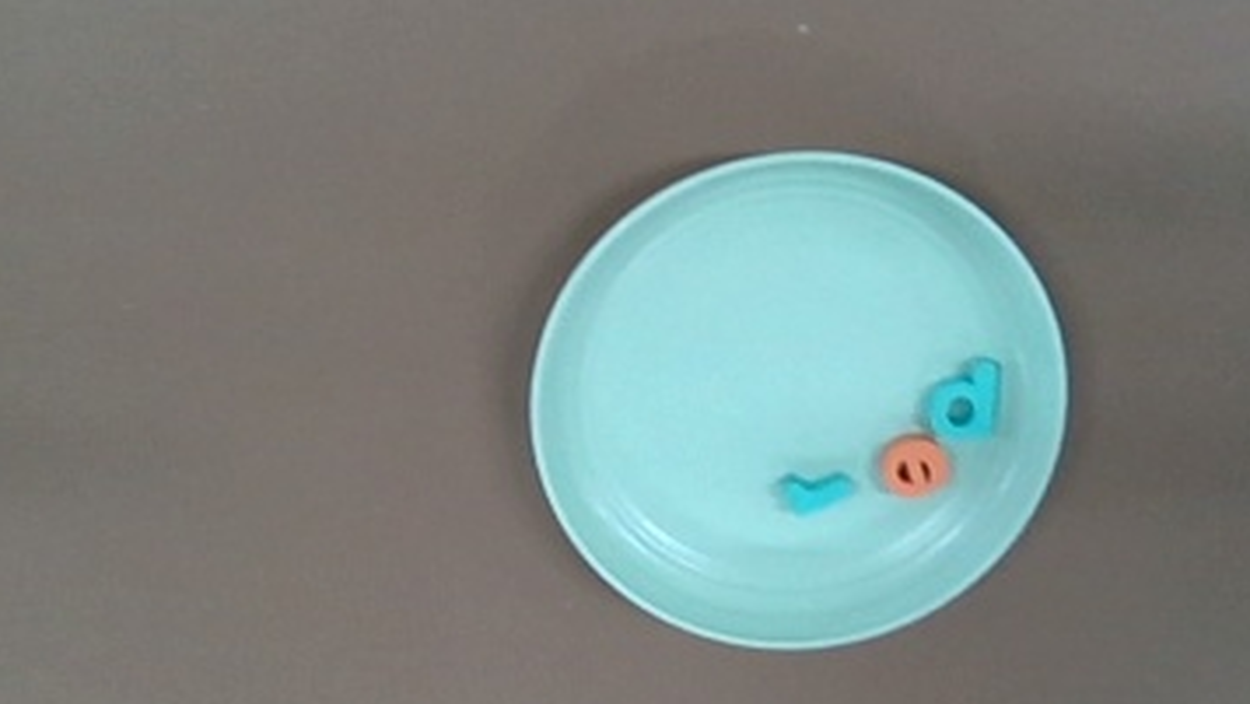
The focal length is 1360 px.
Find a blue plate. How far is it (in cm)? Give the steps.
Position in the image: (761, 330)
Edges: (533, 401), (1062, 401)
Size in pixels = 1062 - 533 = 529 px
Physical size ≈ 19.6 cm
Depth = focal length × physical size / size in pixels = 1360 × 19.6 / 529 = 50.4 cm
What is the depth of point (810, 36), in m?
0.47
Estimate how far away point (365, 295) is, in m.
0.51
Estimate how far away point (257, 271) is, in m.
0.51
